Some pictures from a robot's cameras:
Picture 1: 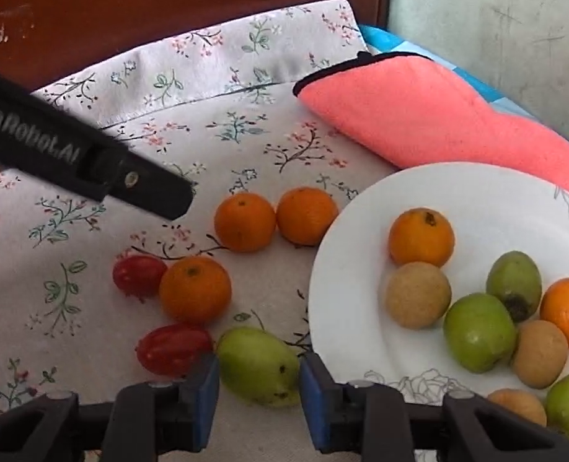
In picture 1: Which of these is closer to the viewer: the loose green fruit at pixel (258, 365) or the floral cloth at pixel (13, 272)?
the loose green fruit
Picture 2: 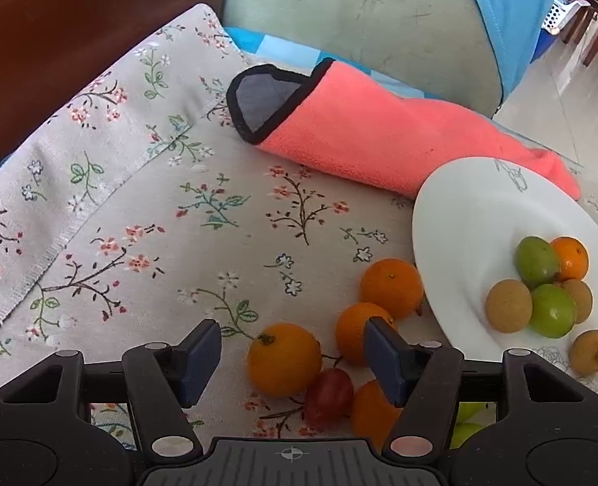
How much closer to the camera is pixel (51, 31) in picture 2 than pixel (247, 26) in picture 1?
7 inches
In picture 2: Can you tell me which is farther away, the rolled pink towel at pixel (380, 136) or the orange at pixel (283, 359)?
the rolled pink towel
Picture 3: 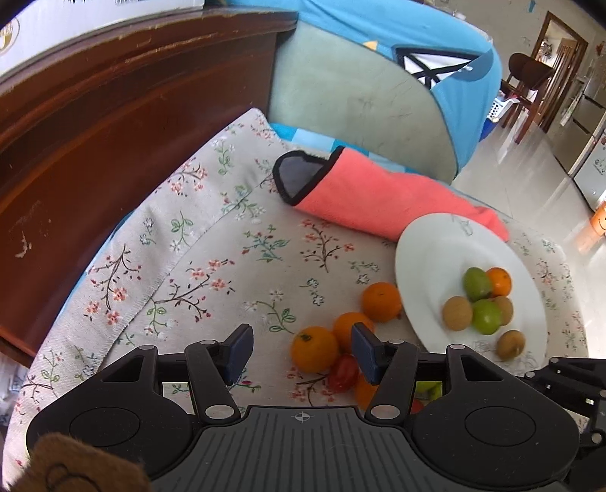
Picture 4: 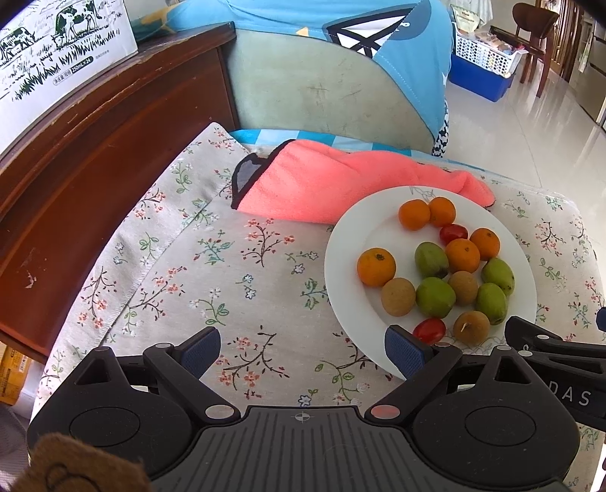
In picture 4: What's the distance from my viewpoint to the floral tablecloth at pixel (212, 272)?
10 inches
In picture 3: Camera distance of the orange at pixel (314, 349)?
7 inches
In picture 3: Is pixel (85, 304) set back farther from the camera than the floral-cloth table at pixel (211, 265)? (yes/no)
no
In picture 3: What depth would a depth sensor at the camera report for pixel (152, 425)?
2 inches
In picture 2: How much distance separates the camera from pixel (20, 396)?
3 inches
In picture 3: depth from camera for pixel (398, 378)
3 inches
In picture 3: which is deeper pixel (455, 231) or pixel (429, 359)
pixel (455, 231)
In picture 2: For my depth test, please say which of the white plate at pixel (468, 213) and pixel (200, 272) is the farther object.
the white plate at pixel (468, 213)
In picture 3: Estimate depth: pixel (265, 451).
2 inches
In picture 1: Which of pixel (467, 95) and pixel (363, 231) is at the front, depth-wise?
pixel (363, 231)
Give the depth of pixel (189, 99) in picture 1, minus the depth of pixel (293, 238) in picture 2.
5 inches
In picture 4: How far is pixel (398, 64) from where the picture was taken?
11 inches
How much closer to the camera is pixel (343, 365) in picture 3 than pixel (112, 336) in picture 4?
2 inches
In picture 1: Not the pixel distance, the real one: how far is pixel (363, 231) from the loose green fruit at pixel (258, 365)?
4 inches
